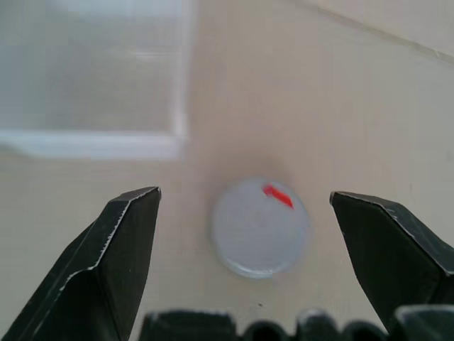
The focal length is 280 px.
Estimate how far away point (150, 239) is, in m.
0.088
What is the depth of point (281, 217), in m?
0.149
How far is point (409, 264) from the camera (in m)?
0.065
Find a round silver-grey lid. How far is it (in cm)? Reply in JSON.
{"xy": [259, 227], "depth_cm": 14.6}
